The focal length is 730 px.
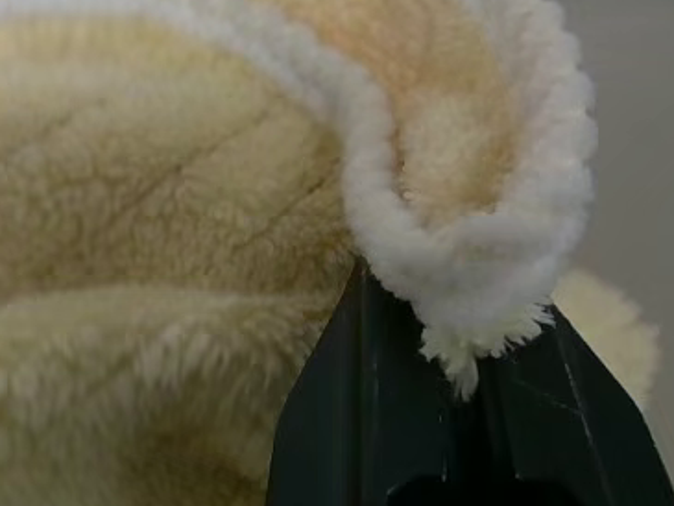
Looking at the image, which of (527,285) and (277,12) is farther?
(277,12)

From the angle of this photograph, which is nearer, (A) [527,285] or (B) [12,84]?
(A) [527,285]

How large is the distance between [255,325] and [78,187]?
0.028 metres

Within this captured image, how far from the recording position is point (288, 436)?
0.211 ft

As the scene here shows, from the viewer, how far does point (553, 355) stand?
0.222 feet

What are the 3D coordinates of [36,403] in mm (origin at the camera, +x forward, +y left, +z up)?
(76, 30, -15)

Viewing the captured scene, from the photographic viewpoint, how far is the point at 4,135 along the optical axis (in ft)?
0.289

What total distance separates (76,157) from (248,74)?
24mm

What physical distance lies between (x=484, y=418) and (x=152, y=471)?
1.47 inches

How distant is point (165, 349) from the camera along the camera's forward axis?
0.261ft

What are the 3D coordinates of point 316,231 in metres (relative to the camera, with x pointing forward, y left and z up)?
(0.086, 0.002, 0.003)

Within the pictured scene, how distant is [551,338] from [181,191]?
48 mm

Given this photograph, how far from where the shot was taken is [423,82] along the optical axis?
0.285 feet

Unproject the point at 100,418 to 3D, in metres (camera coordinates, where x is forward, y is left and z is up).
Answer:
(0.078, 0.024, -0.017)

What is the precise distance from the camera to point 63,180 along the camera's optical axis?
8.9cm

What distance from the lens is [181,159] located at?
9.2cm

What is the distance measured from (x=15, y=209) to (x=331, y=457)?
1.98 inches

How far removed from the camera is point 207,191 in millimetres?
91

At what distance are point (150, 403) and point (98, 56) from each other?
0.046 meters

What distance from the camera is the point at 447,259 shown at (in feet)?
0.220

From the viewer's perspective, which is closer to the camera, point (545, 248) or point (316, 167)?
point (545, 248)
